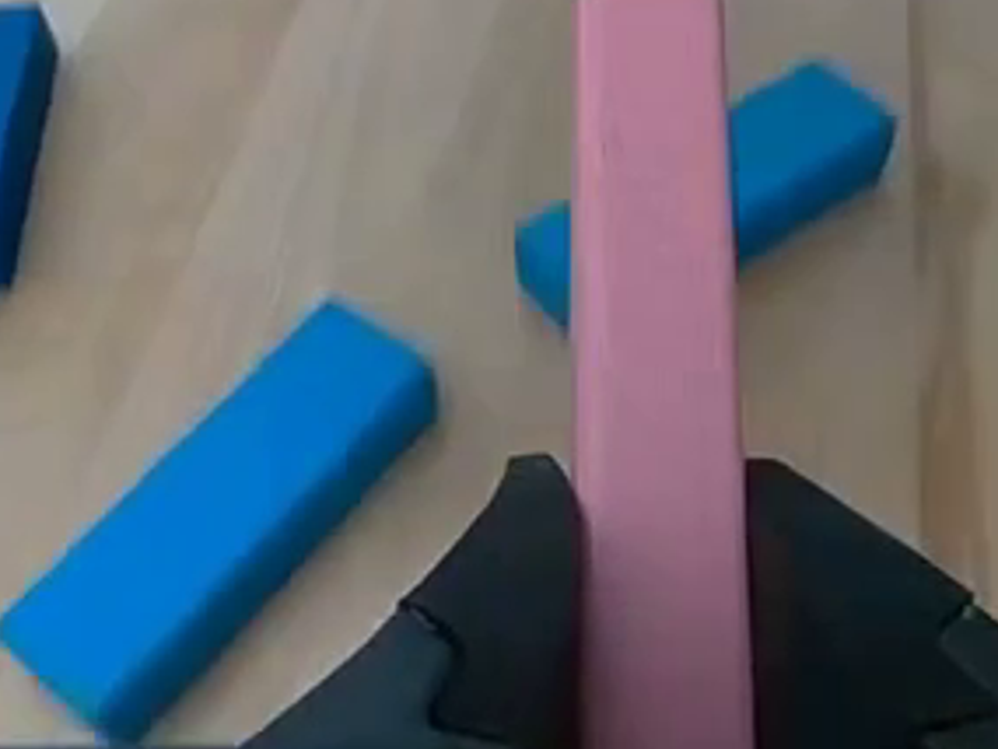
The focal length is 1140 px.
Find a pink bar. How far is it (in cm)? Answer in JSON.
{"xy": [667, 722], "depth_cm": 8.9}
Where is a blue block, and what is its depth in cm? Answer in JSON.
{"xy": [131, 617], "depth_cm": 16.6}
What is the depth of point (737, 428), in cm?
9.6
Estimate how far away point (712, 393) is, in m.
0.097
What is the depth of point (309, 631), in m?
0.179
